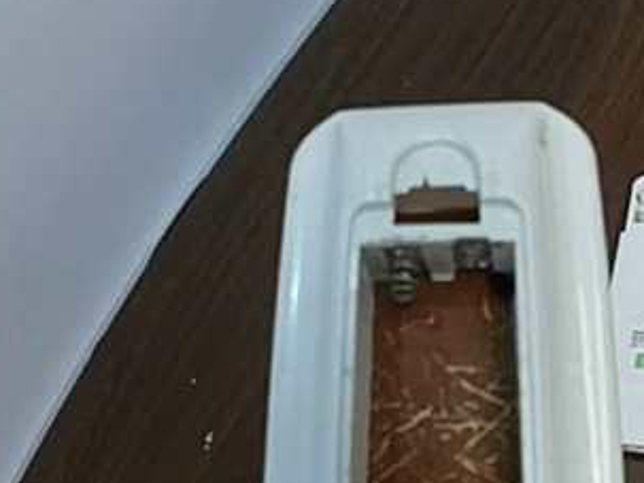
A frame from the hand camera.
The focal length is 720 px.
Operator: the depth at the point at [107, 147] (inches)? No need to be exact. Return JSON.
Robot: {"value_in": 22}
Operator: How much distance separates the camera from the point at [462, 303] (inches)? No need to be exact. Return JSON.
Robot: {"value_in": 4}
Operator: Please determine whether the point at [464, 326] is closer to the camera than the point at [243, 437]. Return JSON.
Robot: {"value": true}
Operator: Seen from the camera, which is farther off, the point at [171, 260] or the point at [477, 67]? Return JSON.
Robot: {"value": "point at [171, 260]"}
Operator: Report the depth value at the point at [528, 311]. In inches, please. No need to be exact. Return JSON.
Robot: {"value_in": 4}
